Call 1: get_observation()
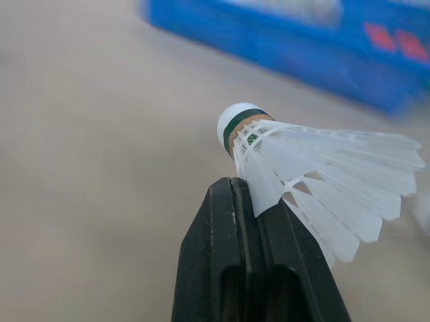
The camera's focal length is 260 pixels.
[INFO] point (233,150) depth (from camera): 11 centimetres.
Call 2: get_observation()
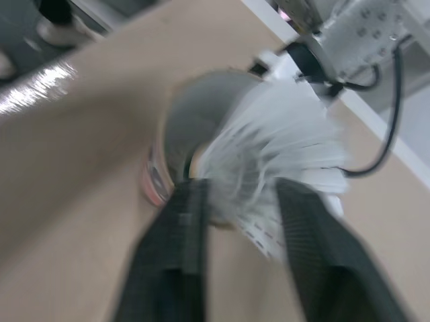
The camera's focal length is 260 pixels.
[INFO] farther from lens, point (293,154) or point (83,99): Point (83,99).
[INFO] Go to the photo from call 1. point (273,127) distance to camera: 11 centimetres.
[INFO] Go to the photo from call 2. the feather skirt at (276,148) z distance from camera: 12 centimetres.
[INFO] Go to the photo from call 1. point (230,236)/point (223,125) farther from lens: Point (223,125).
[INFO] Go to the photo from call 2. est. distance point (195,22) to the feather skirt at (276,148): 34 centimetres.
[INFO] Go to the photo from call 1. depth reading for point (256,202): 7 centimetres.
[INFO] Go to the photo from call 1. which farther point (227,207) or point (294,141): Point (294,141).
